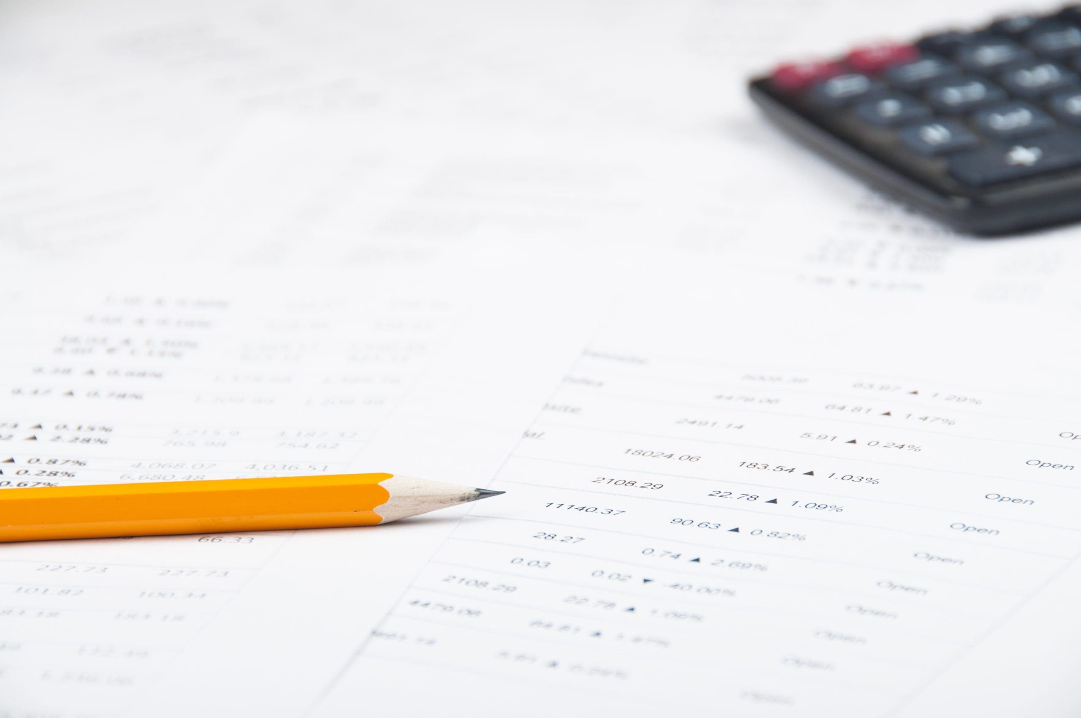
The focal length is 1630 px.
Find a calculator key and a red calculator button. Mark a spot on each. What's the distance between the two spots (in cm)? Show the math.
Calculator key: at (937, 137), depth ≈ 26.6 cm
Red calculator button: at (881, 56), depth ≈ 29.4 cm
Difference across the image ≈ 1.9 cm
Depth difference = 29.4 − 26.6 = 2.8 cm
Straight-line distance = √(difference across the image² + depth difference²) = √(1.9² + 2.8²) = 3.4 cm
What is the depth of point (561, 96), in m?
0.323
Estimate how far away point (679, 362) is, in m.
0.237
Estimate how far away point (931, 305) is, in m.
0.246
